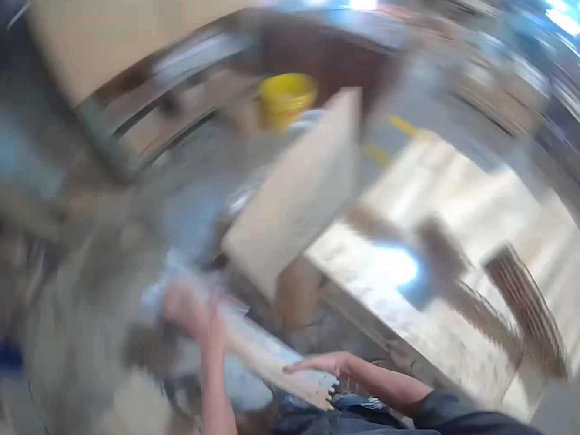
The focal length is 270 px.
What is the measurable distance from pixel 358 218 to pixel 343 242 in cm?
7.8

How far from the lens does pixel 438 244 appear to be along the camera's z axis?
631 millimetres

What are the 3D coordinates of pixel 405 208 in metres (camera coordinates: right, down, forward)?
(0.319, -0.029, 0.697)

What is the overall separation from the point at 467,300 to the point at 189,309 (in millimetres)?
702

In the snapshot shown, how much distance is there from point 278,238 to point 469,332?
617mm

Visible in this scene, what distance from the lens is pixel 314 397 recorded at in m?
0.486

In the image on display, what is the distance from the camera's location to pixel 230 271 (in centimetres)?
70.9

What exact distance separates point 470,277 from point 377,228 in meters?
0.299

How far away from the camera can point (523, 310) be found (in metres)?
0.503

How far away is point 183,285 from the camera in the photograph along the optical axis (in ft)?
1.756

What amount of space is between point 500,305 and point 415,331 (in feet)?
0.874

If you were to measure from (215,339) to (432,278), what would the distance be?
559 mm

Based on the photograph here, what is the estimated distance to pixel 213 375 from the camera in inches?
16.73

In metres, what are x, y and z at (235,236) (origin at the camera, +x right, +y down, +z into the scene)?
(-0.128, 0.044, 0.624)

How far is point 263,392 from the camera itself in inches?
46.32

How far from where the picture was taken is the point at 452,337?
58.6 centimetres

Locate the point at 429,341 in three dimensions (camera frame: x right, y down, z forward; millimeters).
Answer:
(374, 335, 597)

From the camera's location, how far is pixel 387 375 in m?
0.434
